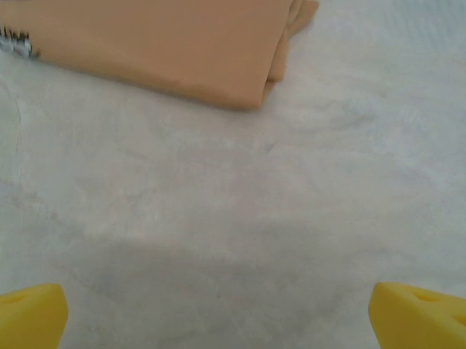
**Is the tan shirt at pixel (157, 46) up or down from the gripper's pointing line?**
It's up in the gripper's frame.

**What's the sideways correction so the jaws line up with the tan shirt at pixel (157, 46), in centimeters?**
Looks like 4.2 centimeters left.

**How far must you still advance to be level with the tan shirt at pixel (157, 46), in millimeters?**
176 millimeters.

